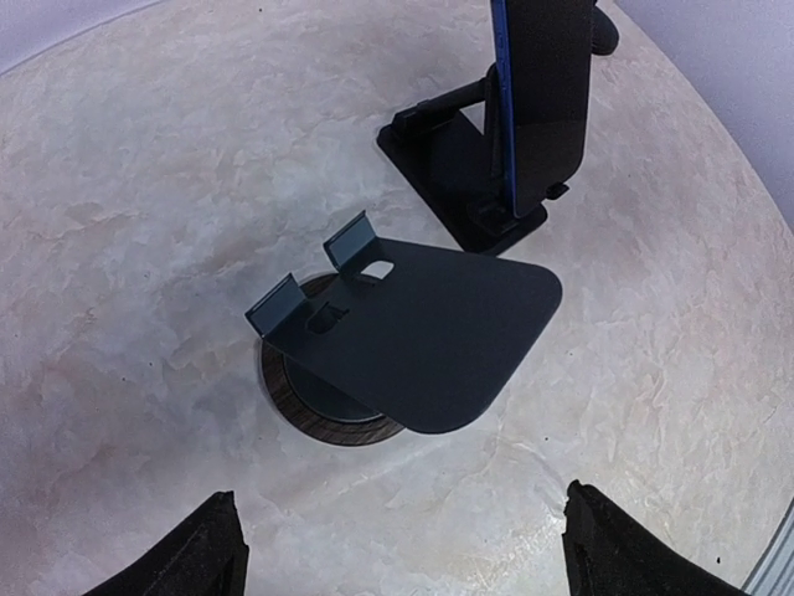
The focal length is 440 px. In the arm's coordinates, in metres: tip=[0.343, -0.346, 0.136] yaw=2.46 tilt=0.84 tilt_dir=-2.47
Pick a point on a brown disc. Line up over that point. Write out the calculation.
Brown disc: pixel (329, 431)
Spot straight below the gripper: (345, 484)
Error right in the image ≈ -0.008 m
Error up in the image ≈ 0.028 m
Image right, in the arm's axes = (cos(yaw), sin(yaw)) = (cos(2.46), sin(2.46)) = (-0.777, 0.630)
Image up, in the arm's axes = (-sin(yaw), cos(yaw)) = (-0.630, -0.777)
Move = error right × image right + error up × image up = -0.008 × (-0.777, 0.630) + 0.028 × (-0.630, -0.777) = (-0.011, -0.027) m
Goal = tip + move = (0.343, -0.346) + (-0.011, -0.027) = (0.332, -0.373) m
Length of the move = √((-0.011)² + (-0.027)²) = 0.029 m
Lined up to begin with (within 0.02 m)? 0.029 ≥ 0.02, so no
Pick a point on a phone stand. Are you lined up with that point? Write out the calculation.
Phone stand: pixel (414, 348)
Spot straight below the gripper: (345, 484)
Error right in the image ≈ 0.009 m
Error up in the image ≈ 0.046 m
Image right, in the arm's axes = (cos(yaw), sin(yaw)) = (cos(2.46), sin(2.46)) = (-0.777, 0.630)
Image up, in the arm's axes = (-sin(yaw), cos(yaw)) = (-0.630, -0.777)
Move = error right × image right + error up × image up = 0.009 × (-0.777, 0.630) + 0.046 × (-0.630, -0.777) = (-0.036, -0.030) m
Goal = tip + move = (0.343, -0.346) + (-0.036, -0.030) = (0.307, -0.376) m
Length of the move = √((-0.036)² + (-0.030)²) = 0.047 m
Lined up (within 0.02 m)? 0.047 ≥ 0.02, so no
